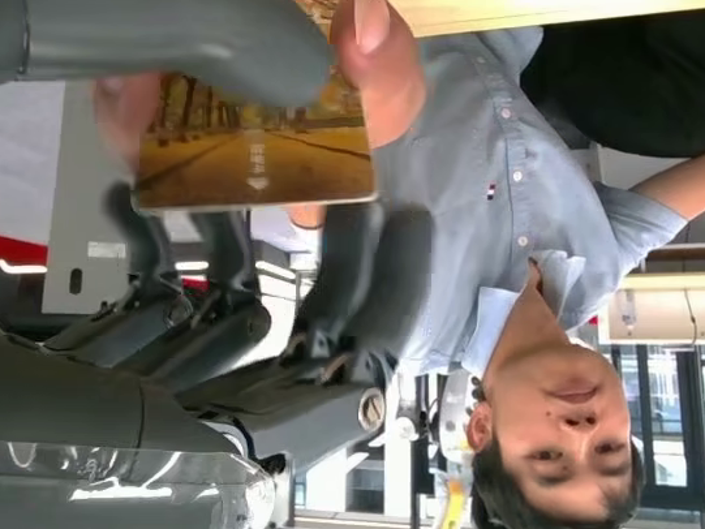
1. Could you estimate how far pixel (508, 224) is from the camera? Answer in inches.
Pixel (508, 224) sits about 23.8 inches away.
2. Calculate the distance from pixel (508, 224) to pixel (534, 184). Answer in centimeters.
Best guess: 5.1 centimeters.
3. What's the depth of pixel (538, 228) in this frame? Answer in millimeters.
About 609 millimeters.
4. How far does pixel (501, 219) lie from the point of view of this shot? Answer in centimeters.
The camera is 60.2 centimeters from pixel (501, 219).
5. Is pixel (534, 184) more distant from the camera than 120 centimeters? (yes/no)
no
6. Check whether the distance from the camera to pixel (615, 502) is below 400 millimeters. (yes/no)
no
